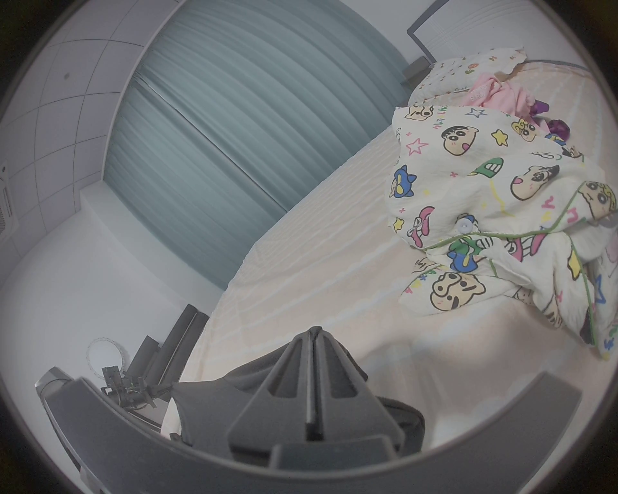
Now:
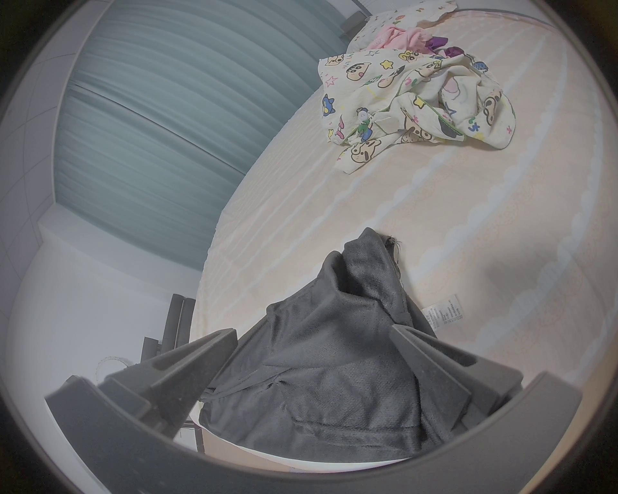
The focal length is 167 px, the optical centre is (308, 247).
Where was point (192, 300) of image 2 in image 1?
[204, 319]
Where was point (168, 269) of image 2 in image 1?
[190, 278]
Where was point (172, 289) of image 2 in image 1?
[188, 298]
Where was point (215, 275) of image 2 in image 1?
[224, 322]
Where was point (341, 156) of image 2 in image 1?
[414, 286]
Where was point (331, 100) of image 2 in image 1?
[411, 178]
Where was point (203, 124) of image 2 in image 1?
[255, 153]
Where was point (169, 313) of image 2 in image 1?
[178, 322]
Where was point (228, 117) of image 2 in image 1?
[280, 151]
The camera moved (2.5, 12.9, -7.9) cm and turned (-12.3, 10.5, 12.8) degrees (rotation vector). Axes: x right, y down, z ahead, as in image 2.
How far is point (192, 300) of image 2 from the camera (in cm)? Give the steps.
In image 1: (204, 319)
Lens distortion: too large to triangulate
Estimated depth ~ 185.9 cm
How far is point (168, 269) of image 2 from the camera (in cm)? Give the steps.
In image 1: (190, 278)
Lens distortion: too large to triangulate
Estimated depth ~ 187.4 cm
